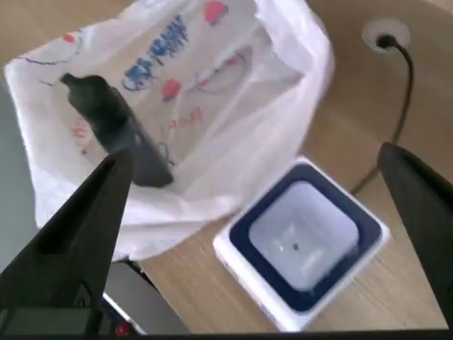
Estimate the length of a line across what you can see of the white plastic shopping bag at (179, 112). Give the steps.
Actual span ≈ 29.9 cm
Edge pixels: (32, 179), (328, 46)
Span in the image = √((328 - 32)² + (179 - 46)²) = 325 px
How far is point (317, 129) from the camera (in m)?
0.339
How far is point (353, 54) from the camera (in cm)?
38.3
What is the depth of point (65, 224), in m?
0.083
